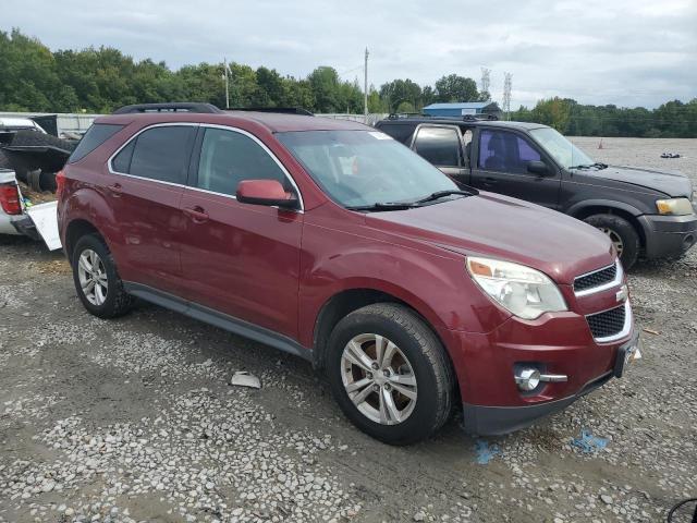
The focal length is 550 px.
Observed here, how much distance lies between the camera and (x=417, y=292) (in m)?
2.82

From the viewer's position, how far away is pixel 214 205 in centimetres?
377

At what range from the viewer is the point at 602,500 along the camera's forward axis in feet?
8.93

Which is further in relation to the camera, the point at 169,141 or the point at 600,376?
the point at 169,141

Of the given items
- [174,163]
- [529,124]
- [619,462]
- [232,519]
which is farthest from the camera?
[529,124]

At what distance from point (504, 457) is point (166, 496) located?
5.91ft

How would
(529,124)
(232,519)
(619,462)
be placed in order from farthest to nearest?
(529,124) > (619,462) > (232,519)

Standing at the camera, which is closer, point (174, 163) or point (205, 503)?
point (205, 503)

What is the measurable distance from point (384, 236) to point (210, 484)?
1.57m

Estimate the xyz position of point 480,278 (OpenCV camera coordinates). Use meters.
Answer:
(0.66, 0.08, 2.74)

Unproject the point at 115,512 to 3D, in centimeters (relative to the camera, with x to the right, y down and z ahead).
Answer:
(-109, 118, 259)

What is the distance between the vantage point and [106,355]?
4266 millimetres

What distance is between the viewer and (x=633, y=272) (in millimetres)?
6816

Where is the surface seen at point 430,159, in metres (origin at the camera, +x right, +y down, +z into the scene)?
(1.14, -1.42, 7.68)

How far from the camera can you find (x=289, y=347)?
352 centimetres

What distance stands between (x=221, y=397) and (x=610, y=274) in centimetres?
253

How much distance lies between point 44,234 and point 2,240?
1939 millimetres

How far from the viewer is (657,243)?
20.9 ft

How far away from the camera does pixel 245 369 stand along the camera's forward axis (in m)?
4.05

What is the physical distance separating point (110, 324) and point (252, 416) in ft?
7.05

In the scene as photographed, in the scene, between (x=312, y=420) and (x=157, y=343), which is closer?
(x=312, y=420)

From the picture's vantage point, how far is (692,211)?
6.48 metres

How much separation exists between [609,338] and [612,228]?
4.05 m
